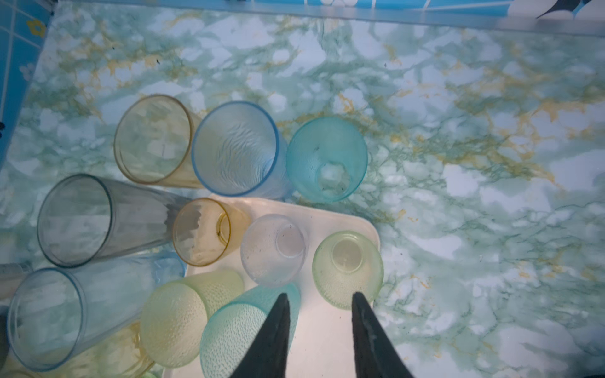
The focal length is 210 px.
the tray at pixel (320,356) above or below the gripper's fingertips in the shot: below
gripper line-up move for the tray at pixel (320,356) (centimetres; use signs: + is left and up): -0.3, -23.5
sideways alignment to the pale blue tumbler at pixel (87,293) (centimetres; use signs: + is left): 21.0
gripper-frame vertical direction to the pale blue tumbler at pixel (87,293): down
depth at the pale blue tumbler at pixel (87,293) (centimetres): 19.3
